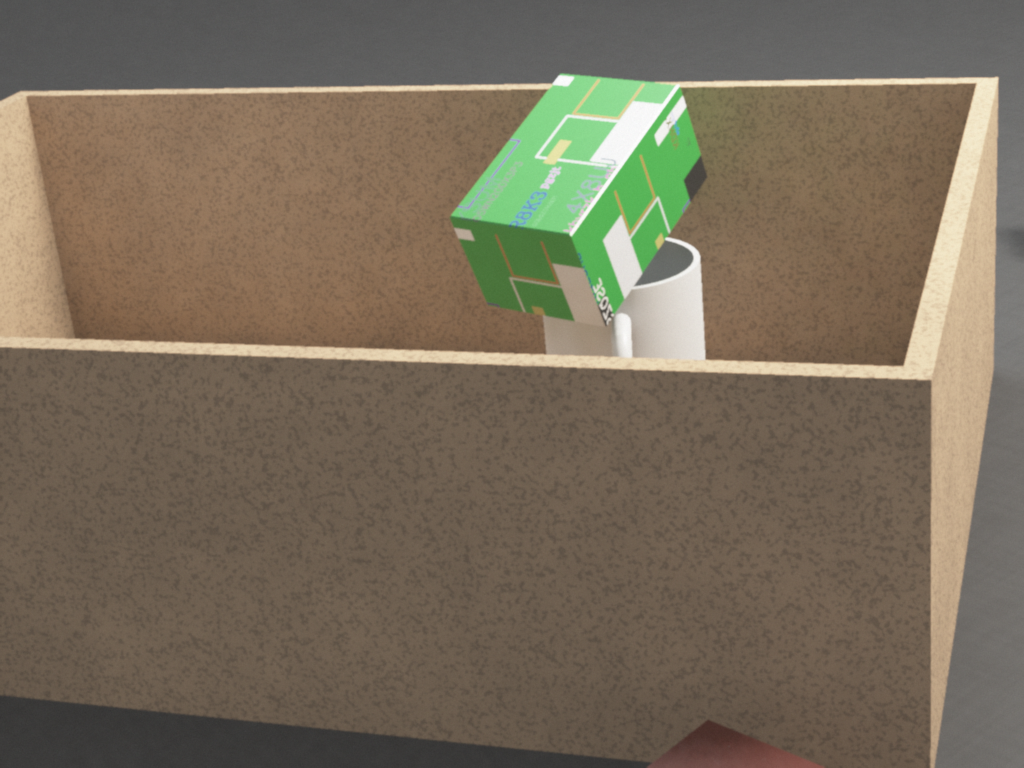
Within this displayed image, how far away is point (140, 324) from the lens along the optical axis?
1173 mm

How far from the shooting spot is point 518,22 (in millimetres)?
1993

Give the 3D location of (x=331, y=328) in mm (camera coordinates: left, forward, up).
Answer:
(114, 1132, 35)

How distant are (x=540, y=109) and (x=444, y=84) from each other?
2.744ft

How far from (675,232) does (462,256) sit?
0.437 feet

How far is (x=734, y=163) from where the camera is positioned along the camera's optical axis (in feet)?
3.31

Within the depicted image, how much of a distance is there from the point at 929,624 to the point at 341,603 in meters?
0.23

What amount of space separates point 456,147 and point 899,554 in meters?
0.49

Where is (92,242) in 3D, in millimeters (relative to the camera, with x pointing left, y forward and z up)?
(270, 1158, 91)

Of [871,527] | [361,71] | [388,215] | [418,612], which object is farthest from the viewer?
[361,71]

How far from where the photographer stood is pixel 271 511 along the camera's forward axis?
0.72 meters

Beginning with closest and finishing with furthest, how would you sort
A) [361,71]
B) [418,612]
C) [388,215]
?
[418,612] < [388,215] < [361,71]

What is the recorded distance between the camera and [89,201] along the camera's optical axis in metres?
1.15

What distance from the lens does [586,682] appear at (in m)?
0.70

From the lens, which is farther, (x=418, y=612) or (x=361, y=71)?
(x=361, y=71)

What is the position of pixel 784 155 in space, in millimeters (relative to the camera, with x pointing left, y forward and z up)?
(-152, 999, 127)

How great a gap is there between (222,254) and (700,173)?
1.100 ft

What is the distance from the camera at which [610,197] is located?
0.89 meters

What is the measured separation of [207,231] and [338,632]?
1.511ft

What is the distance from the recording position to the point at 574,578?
68.7cm

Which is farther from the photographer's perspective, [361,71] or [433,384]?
[361,71]

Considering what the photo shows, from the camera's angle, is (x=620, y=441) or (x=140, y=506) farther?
(x=140, y=506)

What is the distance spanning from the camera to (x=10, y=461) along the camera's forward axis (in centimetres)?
74.5
